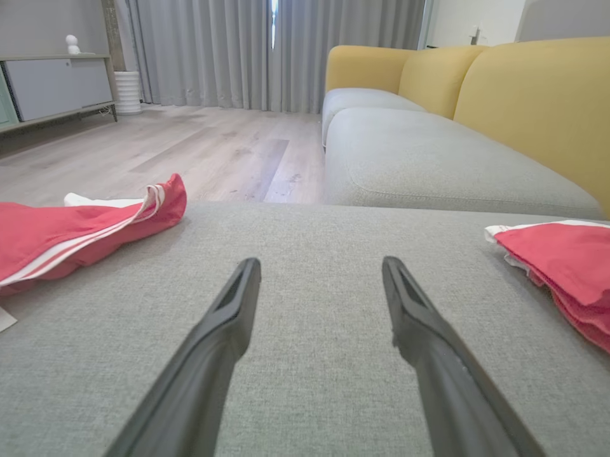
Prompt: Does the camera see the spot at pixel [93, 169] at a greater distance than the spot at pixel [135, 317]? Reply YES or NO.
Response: YES

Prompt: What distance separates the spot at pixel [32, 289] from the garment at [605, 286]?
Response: approximately 42.4 centimetres

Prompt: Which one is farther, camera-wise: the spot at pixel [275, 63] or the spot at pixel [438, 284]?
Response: the spot at pixel [275, 63]

